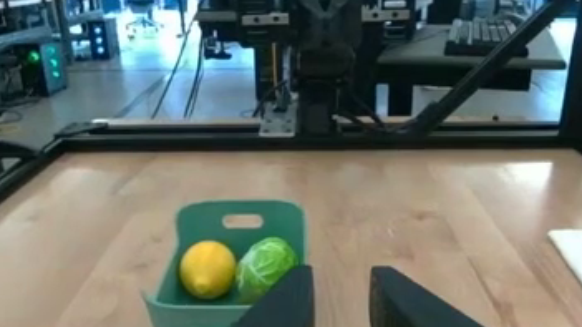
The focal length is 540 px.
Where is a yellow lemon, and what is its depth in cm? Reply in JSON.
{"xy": [206, 266], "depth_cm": 38.8}
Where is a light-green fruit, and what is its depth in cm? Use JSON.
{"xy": [267, 266], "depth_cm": 38.0}
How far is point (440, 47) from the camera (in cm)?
117.6
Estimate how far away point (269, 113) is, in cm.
82.3
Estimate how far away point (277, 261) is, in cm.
38.3
